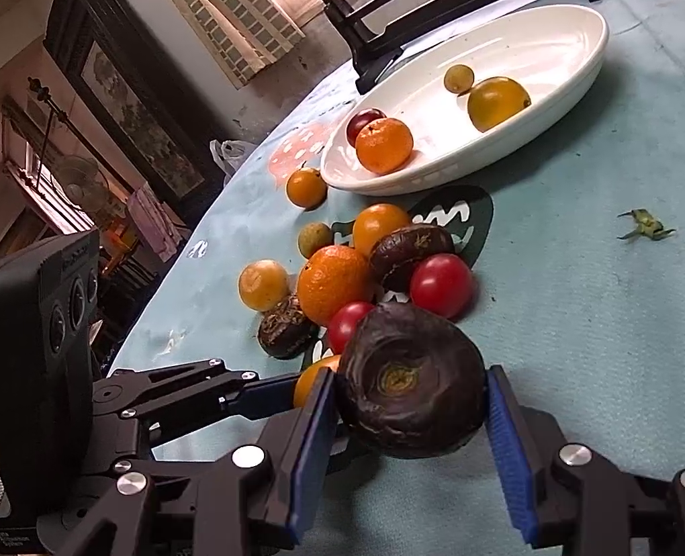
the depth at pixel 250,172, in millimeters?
Around 584 millimeters
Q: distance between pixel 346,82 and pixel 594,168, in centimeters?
Around 58.9 centimeters
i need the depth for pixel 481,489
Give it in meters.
Around 0.121 meters
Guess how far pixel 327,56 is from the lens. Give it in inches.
Around 50.5 inches
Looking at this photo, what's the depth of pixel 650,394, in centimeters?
Around 9.8 centimeters
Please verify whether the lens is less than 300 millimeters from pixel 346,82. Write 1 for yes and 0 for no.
0
